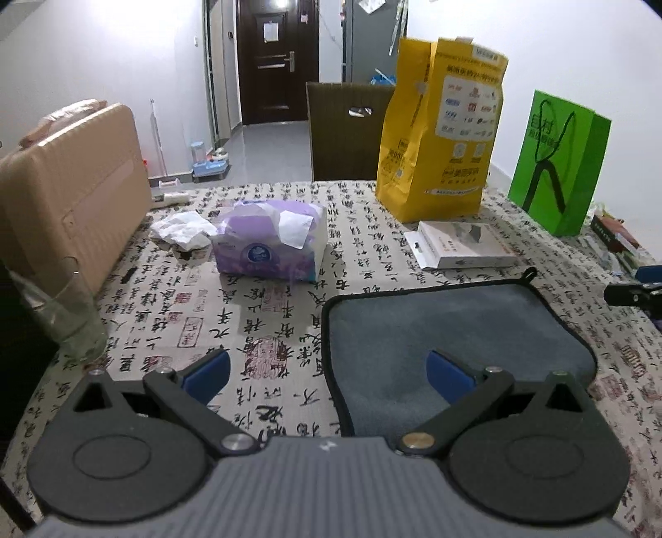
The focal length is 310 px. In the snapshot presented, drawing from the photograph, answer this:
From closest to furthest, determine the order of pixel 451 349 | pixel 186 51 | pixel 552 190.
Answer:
1. pixel 451 349
2. pixel 552 190
3. pixel 186 51

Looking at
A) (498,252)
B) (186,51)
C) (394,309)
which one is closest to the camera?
(394,309)

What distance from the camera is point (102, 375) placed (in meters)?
0.074

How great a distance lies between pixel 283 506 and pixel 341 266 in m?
0.379

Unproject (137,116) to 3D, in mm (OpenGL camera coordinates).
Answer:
(-1678, 1402, -2053)

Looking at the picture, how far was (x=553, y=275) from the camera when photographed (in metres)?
0.405

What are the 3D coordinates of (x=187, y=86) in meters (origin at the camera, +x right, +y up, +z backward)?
(-1.294, 1.725, -2.201)

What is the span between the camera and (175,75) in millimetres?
1927

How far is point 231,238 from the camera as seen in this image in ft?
1.178

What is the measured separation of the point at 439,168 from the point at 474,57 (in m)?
0.183

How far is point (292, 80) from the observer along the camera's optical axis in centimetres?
381.3

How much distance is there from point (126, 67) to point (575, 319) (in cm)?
311.4

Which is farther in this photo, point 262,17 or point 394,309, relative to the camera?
point 262,17

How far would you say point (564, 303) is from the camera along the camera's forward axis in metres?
0.355

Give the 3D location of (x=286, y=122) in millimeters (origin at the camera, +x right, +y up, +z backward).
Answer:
(-651, 2319, -4224)

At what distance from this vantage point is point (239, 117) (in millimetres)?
4046

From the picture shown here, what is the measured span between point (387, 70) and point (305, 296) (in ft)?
9.555

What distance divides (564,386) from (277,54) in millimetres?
4801

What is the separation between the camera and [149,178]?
2437 mm

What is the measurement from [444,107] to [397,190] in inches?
6.55

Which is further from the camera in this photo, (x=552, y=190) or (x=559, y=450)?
(x=552, y=190)

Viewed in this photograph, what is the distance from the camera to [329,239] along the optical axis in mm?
467

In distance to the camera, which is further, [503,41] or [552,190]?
[503,41]
